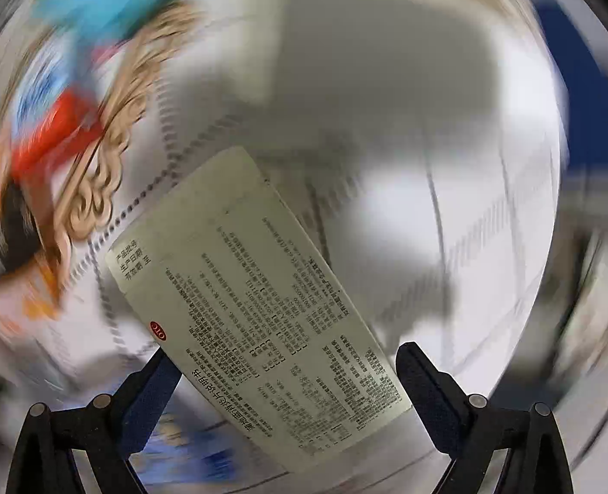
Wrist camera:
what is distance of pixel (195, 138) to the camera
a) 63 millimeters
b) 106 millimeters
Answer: b
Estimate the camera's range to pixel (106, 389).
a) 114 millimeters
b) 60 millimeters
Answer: a
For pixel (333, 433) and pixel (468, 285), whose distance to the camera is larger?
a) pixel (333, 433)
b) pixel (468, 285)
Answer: b
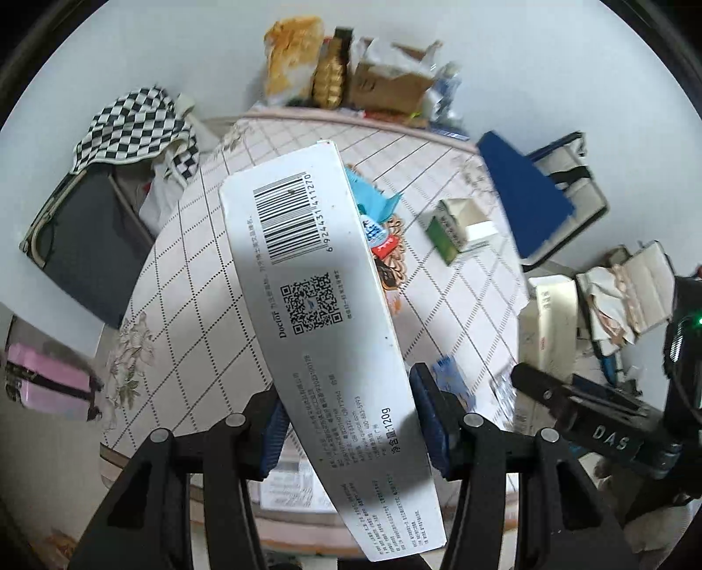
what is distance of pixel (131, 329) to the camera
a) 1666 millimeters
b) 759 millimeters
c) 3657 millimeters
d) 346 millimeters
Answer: d
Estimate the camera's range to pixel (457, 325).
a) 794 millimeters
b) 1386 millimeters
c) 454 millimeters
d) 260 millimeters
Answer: c
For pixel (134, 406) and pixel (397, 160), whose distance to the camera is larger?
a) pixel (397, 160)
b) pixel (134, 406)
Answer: a
